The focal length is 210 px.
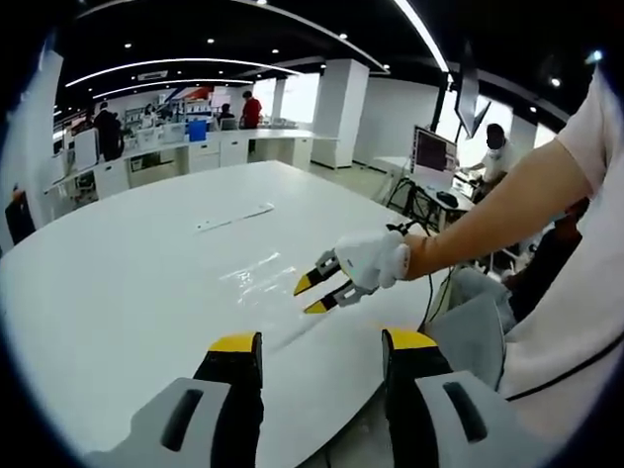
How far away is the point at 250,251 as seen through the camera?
1.674 ft

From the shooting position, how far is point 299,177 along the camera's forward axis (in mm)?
1072

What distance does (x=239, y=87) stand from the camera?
18.092 ft

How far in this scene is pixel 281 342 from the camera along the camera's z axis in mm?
316

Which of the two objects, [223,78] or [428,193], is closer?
[428,193]

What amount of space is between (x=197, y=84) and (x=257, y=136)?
508.2 cm

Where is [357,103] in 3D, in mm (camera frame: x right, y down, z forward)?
(993, -2926, 3940)

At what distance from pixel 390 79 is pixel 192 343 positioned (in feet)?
18.406

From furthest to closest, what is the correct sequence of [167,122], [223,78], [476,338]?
[223,78] → [167,122] → [476,338]

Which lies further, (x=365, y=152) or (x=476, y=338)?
(x=365, y=152)

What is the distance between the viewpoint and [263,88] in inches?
223.54

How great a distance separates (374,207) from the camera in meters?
0.872

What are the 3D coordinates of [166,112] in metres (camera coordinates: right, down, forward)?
(-4.462, -3.674, 4.375)

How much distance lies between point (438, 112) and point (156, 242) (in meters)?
1.234

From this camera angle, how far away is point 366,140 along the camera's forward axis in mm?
4742

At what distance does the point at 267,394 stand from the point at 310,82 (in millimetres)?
6231

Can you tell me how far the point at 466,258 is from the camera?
238mm
